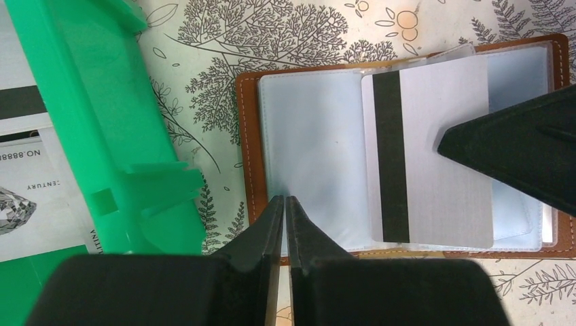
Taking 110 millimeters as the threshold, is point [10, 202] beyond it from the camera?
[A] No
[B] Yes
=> B
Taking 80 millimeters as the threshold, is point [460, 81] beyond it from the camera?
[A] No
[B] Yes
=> B
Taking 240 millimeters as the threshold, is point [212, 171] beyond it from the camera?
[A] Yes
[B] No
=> B
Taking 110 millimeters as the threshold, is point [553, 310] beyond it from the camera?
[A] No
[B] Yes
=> B
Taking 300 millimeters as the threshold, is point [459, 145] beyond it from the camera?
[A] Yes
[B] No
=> B
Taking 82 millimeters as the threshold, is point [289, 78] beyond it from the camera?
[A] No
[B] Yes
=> B
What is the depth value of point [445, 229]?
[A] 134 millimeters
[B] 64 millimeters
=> A
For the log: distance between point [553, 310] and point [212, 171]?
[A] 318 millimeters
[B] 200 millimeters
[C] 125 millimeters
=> B
